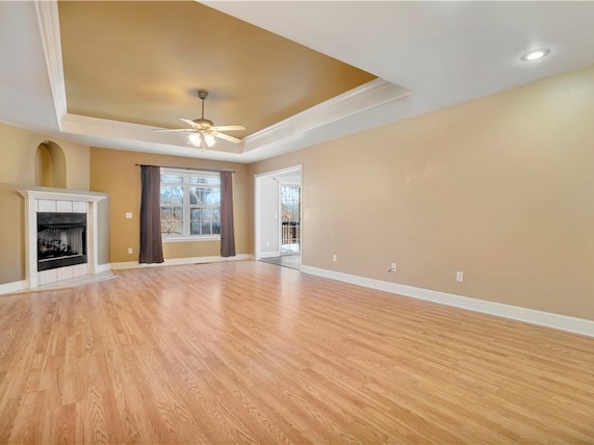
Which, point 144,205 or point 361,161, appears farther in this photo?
point 144,205

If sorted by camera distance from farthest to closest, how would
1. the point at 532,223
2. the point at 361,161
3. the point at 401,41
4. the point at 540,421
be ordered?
the point at 361,161, the point at 532,223, the point at 401,41, the point at 540,421

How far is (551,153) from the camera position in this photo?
3331 mm

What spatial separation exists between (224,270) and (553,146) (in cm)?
584

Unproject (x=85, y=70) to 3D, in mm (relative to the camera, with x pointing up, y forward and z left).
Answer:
(1852, 3675, 2569)

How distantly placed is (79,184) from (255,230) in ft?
13.5

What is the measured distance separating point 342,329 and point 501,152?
9.12ft

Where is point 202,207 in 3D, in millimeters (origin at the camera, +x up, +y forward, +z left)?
(400, 8101, 2521)

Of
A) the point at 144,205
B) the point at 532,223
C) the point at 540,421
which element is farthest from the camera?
the point at 144,205

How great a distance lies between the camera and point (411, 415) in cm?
183

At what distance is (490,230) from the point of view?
149 inches

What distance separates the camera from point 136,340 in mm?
2868

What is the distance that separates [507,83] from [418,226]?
78.6 inches

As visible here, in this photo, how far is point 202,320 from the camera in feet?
11.3

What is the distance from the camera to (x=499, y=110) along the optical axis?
12.1 ft

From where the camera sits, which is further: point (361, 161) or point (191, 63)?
point (361, 161)

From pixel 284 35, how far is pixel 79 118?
4.72 meters

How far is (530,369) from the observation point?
240cm

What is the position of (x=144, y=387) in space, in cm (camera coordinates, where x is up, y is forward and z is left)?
(-113, 207, 105)

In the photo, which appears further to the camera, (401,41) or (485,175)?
(485,175)

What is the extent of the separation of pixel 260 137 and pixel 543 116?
15.5ft

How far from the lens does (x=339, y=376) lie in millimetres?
2244

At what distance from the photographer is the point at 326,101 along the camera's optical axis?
4723mm
